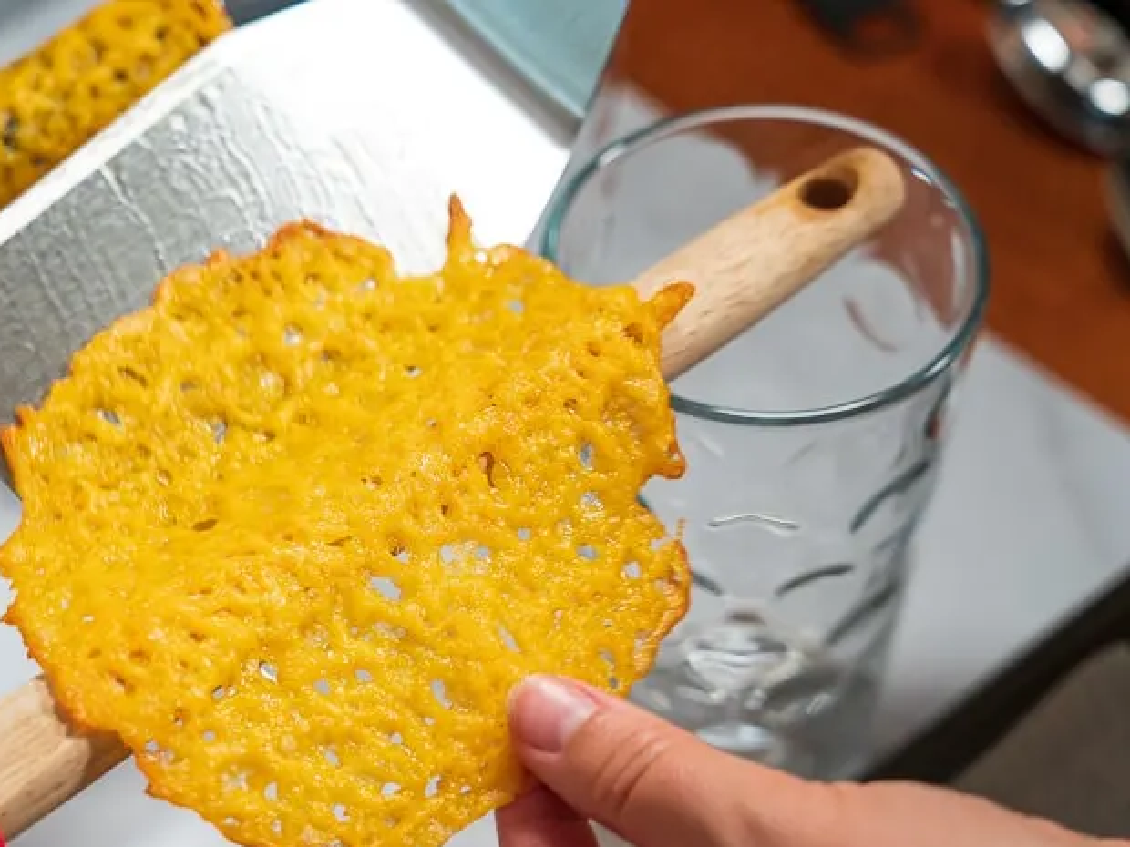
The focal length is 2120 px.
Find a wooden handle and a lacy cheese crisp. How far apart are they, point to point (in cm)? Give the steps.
Wooden handle: pixel (715, 316), depth ~ 34.8 cm
Lacy cheese crisp: pixel (343, 534), depth ~ 32.5 cm
Offset across the image ~ 7.0 cm
Depth offset = 34.8 - 32.5 = 2.3 cm
Total distance = sqrt(offset across the image**2 + depth offset**2) = sqrt(7.0**2 + 2.3**2) = 7.4 cm
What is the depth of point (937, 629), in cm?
46.0
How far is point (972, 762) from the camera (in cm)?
43.4
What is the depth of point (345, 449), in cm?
33.7
